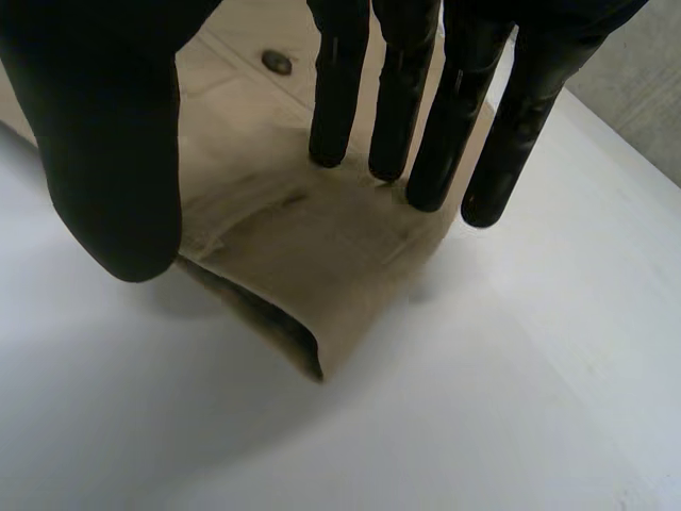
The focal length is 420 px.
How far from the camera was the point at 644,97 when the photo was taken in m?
0.588

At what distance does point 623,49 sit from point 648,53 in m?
0.034

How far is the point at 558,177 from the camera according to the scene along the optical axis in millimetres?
345

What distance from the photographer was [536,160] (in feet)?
1.150

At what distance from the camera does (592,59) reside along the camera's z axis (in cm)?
62.8

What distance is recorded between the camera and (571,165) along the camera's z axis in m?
0.384

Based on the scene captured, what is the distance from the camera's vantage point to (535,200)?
0.294m

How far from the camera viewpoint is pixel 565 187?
0.338 m

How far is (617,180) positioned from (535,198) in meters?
0.198

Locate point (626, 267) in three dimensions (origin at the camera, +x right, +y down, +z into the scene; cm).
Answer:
(20.2, 1.1, 29.0)

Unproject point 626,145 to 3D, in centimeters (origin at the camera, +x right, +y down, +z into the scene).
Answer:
(40.6, -15.0, 58.2)

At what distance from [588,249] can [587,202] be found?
0.075 metres

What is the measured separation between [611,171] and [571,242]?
0.730ft

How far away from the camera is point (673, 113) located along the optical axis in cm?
56.7

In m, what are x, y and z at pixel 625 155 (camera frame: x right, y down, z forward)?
(0.368, -0.123, 0.529)

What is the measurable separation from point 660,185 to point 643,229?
8.34 inches

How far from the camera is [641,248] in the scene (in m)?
0.325

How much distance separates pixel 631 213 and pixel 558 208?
125 millimetres
